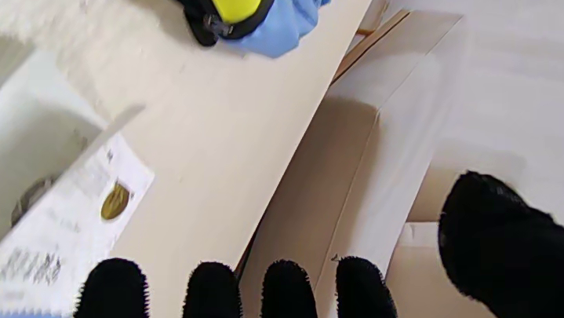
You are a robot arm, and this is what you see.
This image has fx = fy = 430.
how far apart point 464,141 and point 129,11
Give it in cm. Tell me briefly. Best guess: 47.8 centimeters.
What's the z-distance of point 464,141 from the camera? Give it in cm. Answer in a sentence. The camera is 58.5 centimeters from point 464,141.
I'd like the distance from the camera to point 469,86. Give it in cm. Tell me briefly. Close to 63.3 centimeters.
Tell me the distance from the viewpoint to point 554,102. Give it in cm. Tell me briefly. 58.0 centimeters or so.
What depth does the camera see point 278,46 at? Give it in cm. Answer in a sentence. That's 32.5 centimeters.
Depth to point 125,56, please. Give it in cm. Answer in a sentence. It's about 26.2 centimeters away.
